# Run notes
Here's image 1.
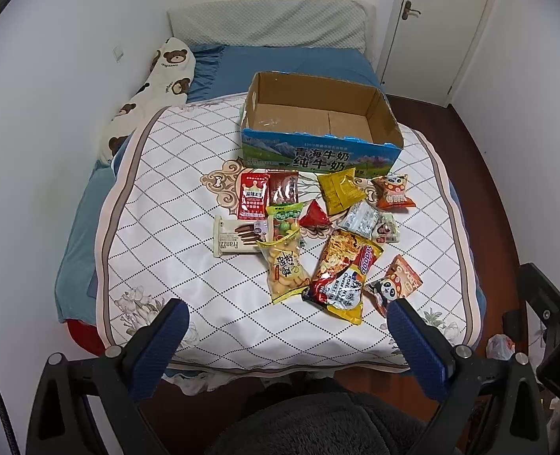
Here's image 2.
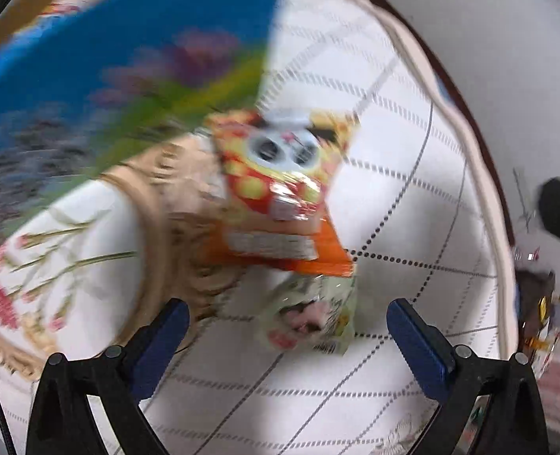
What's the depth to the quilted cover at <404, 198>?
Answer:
Approximately 5.4 inches
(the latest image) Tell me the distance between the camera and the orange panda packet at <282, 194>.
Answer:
Approximately 4.9 inches
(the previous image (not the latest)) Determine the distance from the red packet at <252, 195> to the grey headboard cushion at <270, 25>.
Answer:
Approximately 63.1 inches
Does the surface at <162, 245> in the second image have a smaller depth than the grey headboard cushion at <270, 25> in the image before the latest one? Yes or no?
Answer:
Yes
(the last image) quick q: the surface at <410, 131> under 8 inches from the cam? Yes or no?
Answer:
Yes
